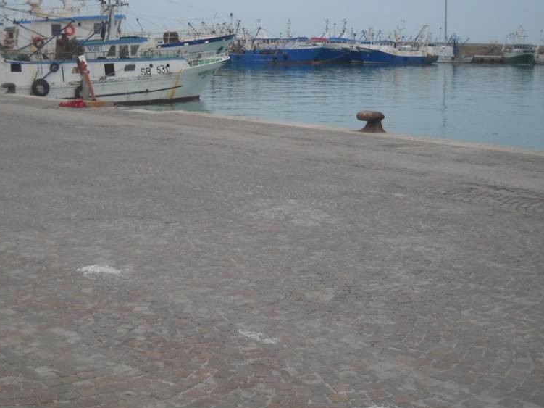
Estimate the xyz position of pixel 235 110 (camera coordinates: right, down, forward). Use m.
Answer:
(-2.08, -5.24, 39.56)

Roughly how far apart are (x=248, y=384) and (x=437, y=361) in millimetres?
1160

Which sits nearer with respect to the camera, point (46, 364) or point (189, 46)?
point (46, 364)

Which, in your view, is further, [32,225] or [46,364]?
[32,225]

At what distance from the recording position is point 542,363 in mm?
4247

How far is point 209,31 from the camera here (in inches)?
2253

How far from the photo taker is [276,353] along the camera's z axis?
4223 mm

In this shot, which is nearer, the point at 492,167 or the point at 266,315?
the point at 266,315

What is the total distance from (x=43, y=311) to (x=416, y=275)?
288cm

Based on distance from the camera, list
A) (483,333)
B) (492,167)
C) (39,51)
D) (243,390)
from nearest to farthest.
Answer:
(243,390)
(483,333)
(492,167)
(39,51)

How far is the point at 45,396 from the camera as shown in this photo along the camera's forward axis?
363cm

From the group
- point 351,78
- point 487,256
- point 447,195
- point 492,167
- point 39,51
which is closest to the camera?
point 487,256

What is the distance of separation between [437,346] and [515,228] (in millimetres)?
3266

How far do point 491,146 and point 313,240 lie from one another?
7898 mm

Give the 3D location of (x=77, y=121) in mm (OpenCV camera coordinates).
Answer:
(-4551, -1929, 16314)

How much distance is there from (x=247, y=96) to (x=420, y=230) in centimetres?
4478

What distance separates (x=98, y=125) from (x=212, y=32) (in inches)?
1695

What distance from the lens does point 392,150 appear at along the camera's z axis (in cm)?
1268

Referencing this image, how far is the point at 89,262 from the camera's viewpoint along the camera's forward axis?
5755 mm

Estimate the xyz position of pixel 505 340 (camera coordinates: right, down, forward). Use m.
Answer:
(1.46, 0.85, 4.55)

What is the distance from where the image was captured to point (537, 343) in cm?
453

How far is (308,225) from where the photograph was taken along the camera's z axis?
23.4 ft

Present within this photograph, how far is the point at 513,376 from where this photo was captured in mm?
4081
